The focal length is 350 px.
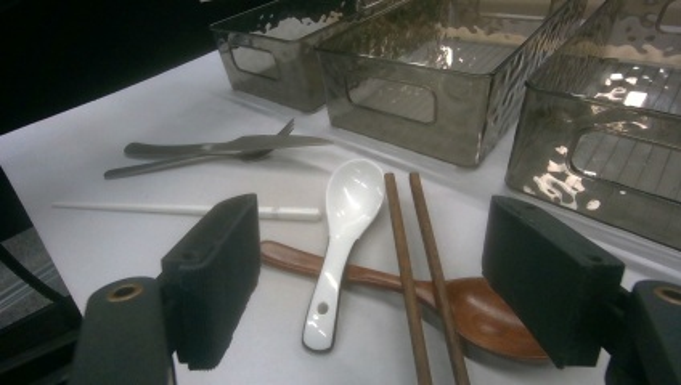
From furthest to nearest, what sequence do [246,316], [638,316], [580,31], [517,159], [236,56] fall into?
1. [236,56]
2. [580,31]
3. [517,159]
4. [246,316]
5. [638,316]

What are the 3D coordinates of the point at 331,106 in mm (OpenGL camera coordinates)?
(-8, 80, -325)

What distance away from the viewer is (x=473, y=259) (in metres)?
0.207

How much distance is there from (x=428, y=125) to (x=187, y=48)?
82.0 centimetres

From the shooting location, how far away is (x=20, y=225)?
1.262 m

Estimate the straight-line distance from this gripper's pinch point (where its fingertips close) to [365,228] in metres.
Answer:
0.111

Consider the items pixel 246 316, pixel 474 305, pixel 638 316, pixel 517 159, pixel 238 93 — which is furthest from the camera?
pixel 238 93

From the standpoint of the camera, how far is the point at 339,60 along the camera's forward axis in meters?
0.283

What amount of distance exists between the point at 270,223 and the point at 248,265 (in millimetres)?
170

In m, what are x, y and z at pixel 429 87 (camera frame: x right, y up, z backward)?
(0.062, 0.073, -0.242)

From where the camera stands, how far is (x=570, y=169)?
203 millimetres

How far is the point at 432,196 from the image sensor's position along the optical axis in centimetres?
25.1

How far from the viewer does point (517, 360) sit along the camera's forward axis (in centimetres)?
15.1

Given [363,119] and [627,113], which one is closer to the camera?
[627,113]

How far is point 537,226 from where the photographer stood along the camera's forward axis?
0.267 feet

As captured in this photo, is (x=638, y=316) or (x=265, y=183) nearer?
(x=638, y=316)

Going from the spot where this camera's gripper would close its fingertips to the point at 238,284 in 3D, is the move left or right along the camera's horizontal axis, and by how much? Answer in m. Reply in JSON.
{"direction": "left", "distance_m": 0.032}

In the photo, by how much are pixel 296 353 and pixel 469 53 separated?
0.402m

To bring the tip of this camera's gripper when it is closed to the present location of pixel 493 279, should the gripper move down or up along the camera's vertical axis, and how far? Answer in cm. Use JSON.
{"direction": "down", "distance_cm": 1.8}

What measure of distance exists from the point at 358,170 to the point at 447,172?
7.1cm

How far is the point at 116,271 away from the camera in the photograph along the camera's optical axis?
0.779ft

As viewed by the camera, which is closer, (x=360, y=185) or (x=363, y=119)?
(x=360, y=185)

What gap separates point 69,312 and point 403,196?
234 mm

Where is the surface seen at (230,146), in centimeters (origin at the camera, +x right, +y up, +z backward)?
(-9.8, 4.1, -31.3)

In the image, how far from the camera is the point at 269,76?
375mm

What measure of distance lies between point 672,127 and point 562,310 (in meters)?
0.149

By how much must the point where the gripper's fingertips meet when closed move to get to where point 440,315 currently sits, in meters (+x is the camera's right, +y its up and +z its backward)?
(0.040, -0.053, -0.056)
